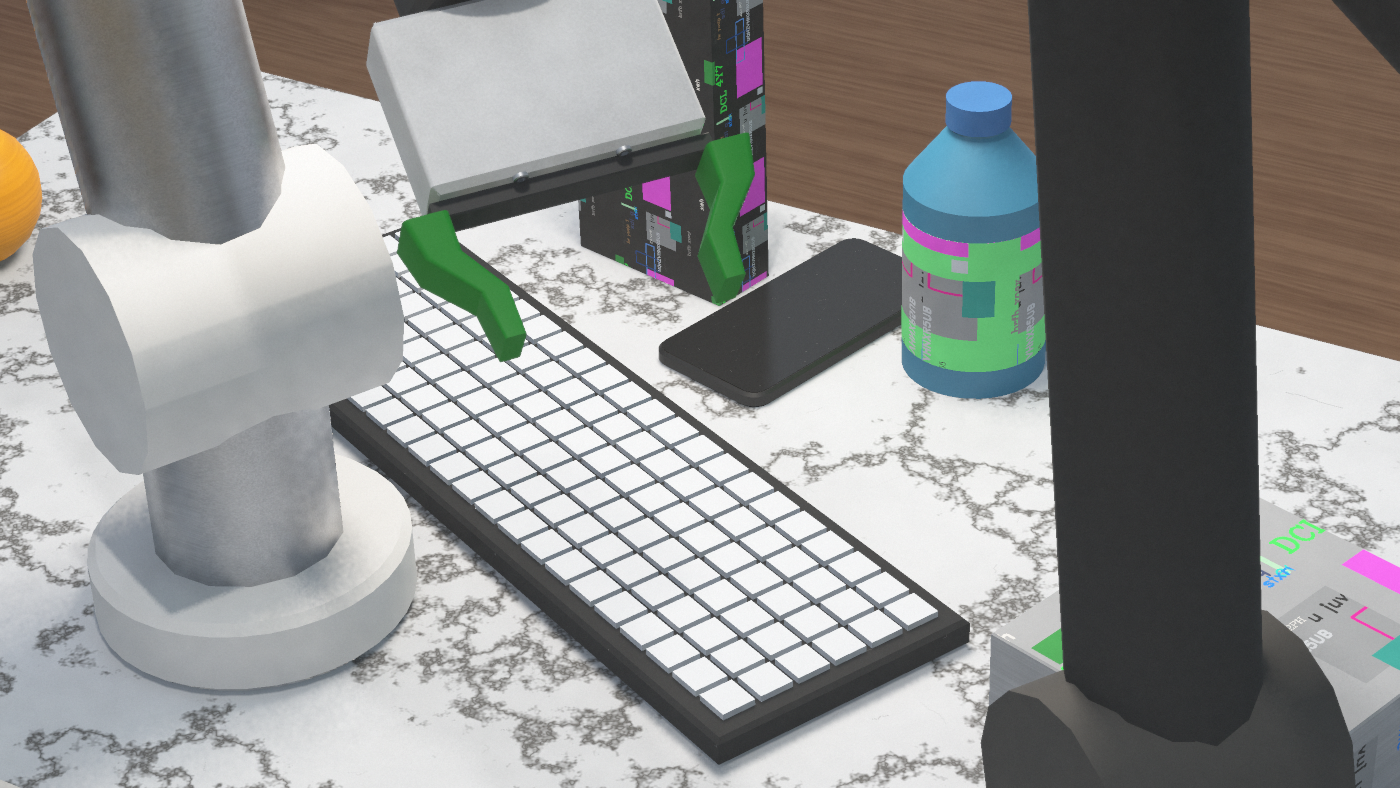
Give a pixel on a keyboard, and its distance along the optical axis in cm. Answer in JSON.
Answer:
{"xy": [639, 526], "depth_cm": 131.5}

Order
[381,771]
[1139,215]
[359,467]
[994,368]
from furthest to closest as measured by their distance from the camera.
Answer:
[994,368], [359,467], [381,771], [1139,215]

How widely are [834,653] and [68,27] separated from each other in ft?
1.295

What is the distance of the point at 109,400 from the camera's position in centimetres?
120.1

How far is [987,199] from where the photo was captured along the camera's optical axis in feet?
4.491

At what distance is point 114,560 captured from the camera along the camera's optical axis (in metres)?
1.275

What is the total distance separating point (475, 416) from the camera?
1.394 metres

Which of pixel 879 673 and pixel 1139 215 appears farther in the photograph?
pixel 879 673

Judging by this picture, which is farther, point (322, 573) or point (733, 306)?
point (733, 306)

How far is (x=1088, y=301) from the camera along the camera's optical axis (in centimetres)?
89.6

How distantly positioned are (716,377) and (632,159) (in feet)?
1.640

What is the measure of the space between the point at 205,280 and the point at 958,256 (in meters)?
0.374

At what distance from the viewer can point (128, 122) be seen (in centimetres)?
116.6

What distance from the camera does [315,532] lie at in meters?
1.261

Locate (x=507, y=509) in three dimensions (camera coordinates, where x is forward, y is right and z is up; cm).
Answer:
(132.8, -8.5, -5.1)

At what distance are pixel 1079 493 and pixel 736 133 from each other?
561 mm

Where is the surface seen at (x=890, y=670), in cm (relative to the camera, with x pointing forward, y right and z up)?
(124.1, 7.8, -11.4)

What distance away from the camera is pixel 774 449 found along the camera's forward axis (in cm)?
139.2
